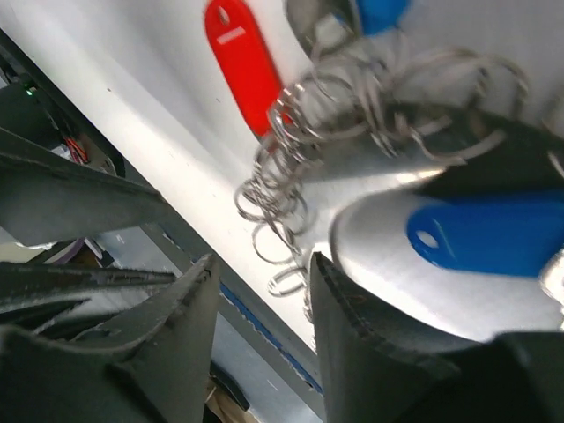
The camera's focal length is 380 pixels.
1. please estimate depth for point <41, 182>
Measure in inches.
About 5.4 inches
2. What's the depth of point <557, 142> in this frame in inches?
About 3.1 inches
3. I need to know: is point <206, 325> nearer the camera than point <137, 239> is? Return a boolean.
True
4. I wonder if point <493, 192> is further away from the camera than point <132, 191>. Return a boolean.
False
